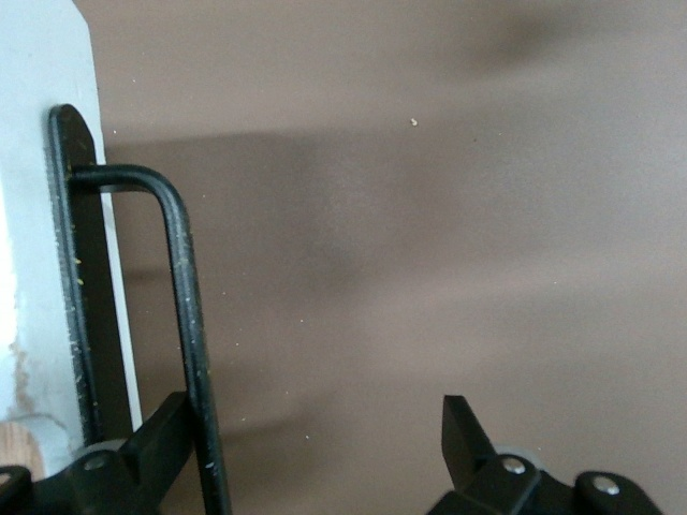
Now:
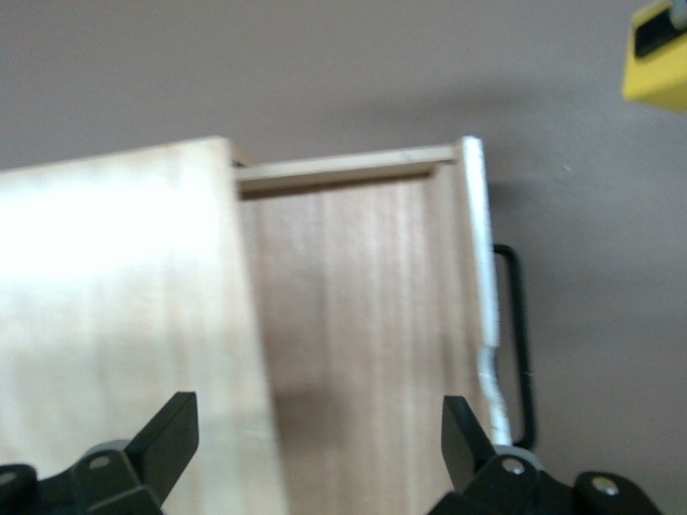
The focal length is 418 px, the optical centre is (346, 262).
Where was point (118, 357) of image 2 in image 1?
out of view
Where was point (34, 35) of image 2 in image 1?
out of view
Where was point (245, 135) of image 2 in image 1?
out of view
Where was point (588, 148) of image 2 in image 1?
[442, 94]
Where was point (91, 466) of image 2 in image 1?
on the gripper
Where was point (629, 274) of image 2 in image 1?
[502, 278]
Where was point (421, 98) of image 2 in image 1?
out of view
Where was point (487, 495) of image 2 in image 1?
on the gripper
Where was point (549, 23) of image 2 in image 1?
out of view
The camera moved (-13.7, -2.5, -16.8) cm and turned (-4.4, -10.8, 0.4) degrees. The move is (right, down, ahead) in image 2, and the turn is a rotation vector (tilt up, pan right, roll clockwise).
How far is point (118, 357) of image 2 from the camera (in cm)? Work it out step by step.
Same point in image 1: out of view, so can't triangulate
Depth by eye ≈ 25.8 cm
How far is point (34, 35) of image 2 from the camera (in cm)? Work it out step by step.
Same point in image 1: out of view, so can't triangulate
Depth by eye ≈ 46.6 cm
